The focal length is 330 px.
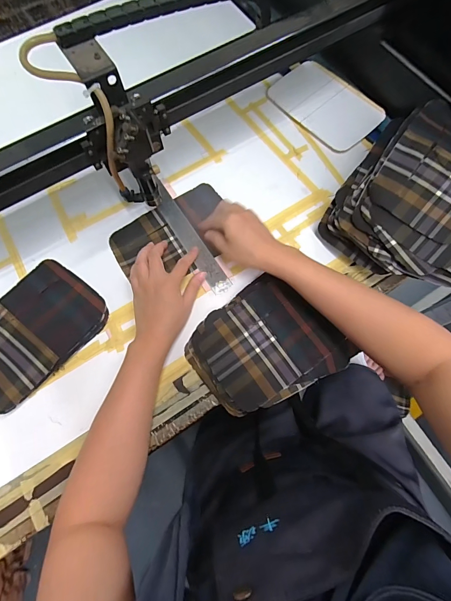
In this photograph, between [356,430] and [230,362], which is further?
[356,430]

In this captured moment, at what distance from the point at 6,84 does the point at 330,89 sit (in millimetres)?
649

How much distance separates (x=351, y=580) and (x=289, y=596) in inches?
1.71

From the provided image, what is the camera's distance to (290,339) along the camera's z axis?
0.465 m

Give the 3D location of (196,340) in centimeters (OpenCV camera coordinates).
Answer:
(-4.2, 5.7, 47.5)

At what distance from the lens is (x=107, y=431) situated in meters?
0.392

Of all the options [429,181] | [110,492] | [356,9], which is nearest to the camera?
[110,492]

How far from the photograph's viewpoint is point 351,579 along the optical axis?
0.231 metres

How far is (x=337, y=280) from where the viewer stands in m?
0.400

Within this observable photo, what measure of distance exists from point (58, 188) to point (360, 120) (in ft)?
1.786

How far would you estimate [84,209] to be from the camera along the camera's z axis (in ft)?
1.785

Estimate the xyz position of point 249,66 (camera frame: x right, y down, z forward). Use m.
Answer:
(0.035, -0.336, 0.455)

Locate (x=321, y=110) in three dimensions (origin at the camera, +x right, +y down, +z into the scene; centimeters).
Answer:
(17.7, -35.1, 58.7)

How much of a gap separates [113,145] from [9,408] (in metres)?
0.372

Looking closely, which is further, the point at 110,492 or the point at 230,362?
the point at 230,362

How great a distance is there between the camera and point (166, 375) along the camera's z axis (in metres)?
0.466

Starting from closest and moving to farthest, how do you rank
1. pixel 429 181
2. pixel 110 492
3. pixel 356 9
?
pixel 110 492, pixel 429 181, pixel 356 9

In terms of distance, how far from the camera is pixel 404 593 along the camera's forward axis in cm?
20.6

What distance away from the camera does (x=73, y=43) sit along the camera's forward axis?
1.180 ft

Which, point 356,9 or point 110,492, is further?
point 356,9

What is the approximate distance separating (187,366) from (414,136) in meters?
0.432

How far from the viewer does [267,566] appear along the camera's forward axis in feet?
0.835

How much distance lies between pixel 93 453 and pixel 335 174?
0.542 m
